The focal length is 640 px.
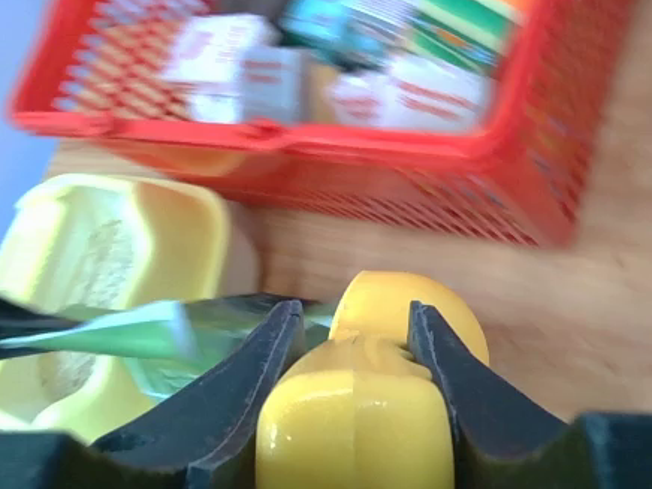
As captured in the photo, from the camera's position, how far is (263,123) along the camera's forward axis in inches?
14.21

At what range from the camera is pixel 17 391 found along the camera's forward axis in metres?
0.720

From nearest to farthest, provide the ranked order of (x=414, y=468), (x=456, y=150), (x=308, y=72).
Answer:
(x=414, y=468) < (x=456, y=150) < (x=308, y=72)

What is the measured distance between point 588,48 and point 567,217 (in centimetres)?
11.9

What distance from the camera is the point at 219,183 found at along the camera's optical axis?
604 mm

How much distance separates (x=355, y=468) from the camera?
0.078m

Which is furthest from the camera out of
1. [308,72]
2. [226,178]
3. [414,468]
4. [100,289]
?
[100,289]

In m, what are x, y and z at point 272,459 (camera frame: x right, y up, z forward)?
(-0.006, -0.027, 0.080)

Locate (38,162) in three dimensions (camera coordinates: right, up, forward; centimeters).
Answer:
(-44.1, 12.7, 100.0)

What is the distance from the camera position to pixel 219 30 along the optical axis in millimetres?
590

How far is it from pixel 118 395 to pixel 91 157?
0.477 metres

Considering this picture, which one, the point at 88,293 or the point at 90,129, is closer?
the point at 90,129

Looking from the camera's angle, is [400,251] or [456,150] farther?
[400,251]

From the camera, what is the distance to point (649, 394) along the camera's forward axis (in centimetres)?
42.8

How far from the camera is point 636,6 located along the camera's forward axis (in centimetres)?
53.0

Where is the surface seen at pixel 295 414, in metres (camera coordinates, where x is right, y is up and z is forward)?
(-0.004, -0.021, 0.080)

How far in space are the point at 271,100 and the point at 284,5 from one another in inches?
4.91

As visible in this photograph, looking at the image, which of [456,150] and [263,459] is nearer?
[263,459]

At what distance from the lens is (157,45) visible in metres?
0.627

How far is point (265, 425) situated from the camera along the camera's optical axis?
82mm

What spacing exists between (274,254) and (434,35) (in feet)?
0.939

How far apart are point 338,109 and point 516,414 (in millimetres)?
471

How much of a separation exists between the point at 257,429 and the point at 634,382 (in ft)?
1.393
